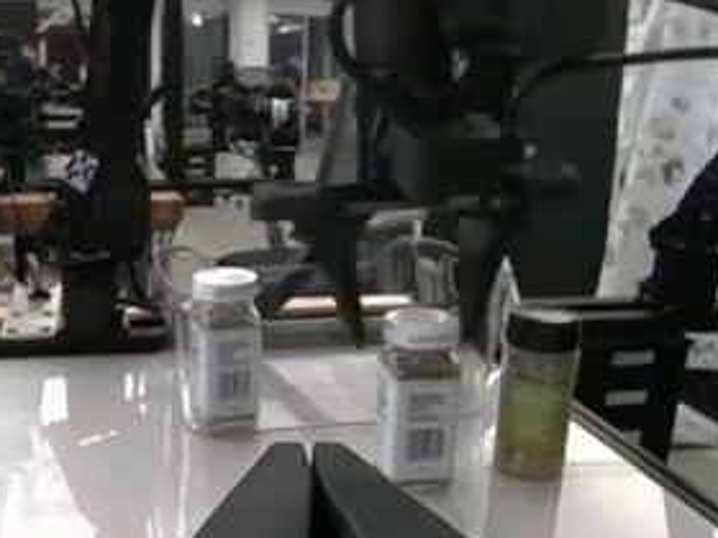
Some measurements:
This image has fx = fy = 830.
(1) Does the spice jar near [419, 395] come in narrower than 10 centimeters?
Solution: Yep.
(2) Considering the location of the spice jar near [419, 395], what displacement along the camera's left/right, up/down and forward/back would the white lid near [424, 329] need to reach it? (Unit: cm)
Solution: Left by 0.1 centimeters / down by 4.1 centimeters / forward by 0.9 centimeters.
